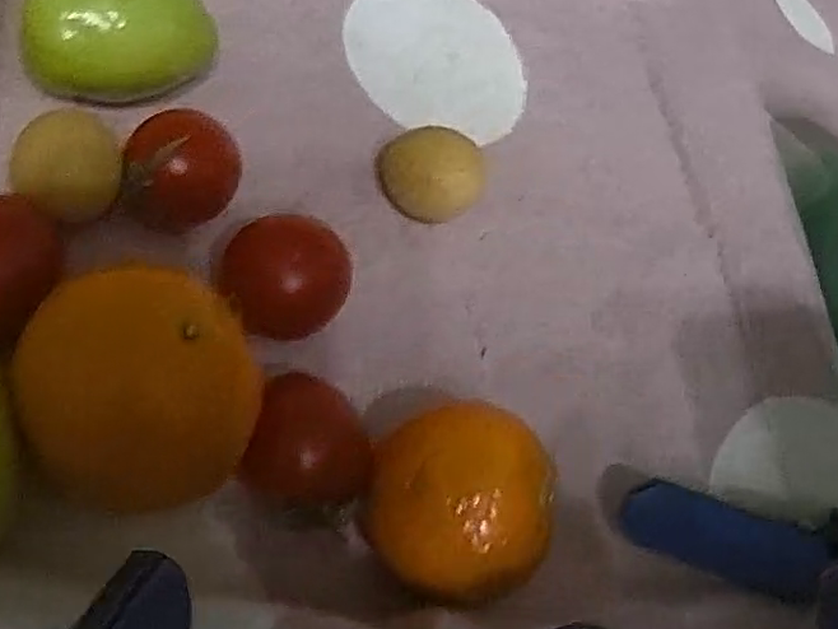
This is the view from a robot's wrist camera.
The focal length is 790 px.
<question>After rotating the image 360 degrees, does the orange at (134, 374) appear to the left of the small tan fruit at (432, 173)?</question>
<answer>yes</answer>
<question>If I tell someone standing where the camera is to look right of the orange at (134, 374) to find the darker tomato at (283, 271), is that correct advice?</question>
<answer>yes</answer>
<question>If the arm must stay on the far side of the small tan fruit at (432, 173) from the darker tomato at (283, 271), which side of the small tan fruit at (432, 173) should it be on, left or right?</question>
<answer>right</answer>
<question>If the photo is cropped starting at the upper edge, would the darker tomato at (283, 271) be removed before the orange at (134, 374)?</question>
<answer>yes</answer>
